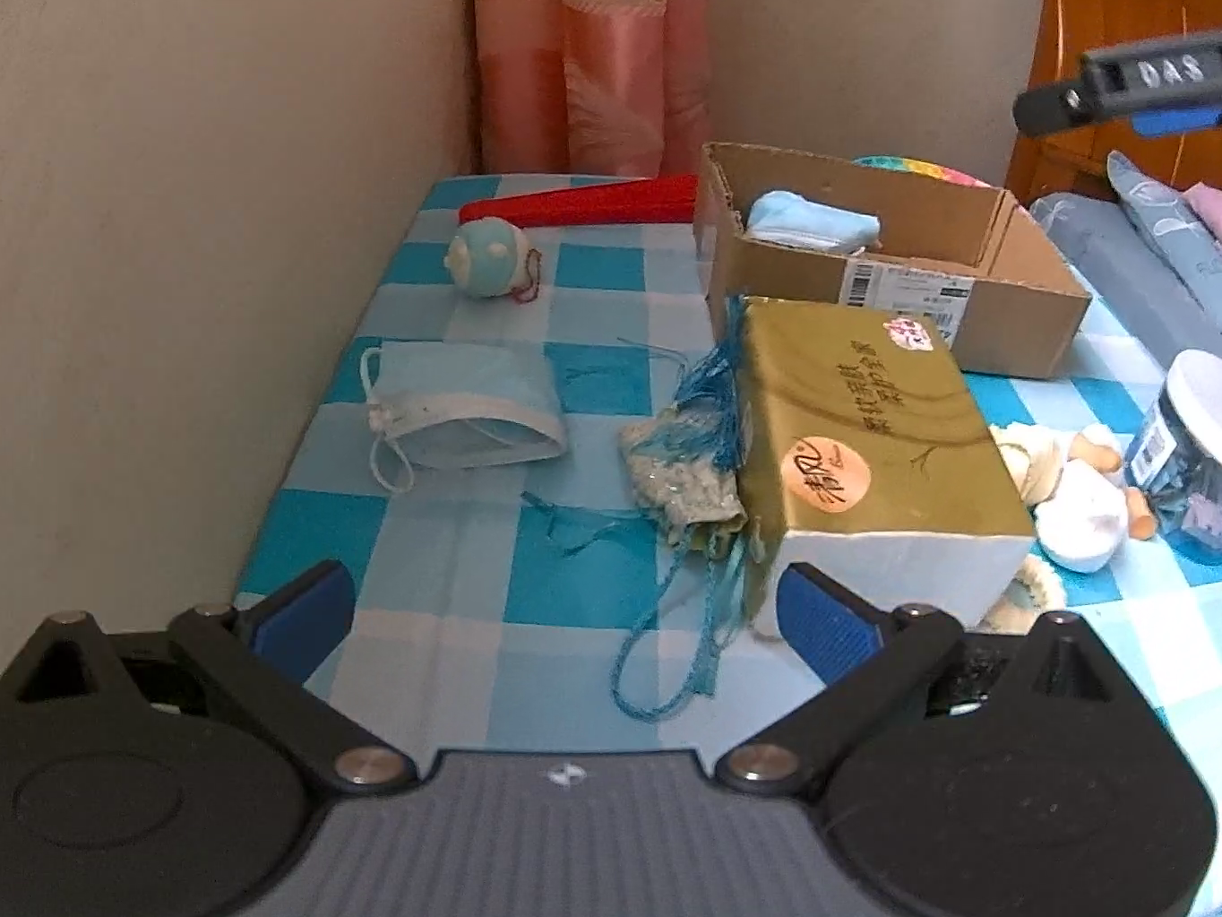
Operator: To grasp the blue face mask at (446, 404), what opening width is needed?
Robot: About 0.06 metres
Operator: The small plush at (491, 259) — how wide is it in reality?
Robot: About 0.05 metres
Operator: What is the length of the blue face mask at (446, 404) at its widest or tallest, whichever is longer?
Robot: About 0.08 metres
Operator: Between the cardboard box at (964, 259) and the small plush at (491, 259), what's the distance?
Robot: About 0.34 metres
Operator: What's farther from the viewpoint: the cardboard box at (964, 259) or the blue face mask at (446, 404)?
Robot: The cardboard box
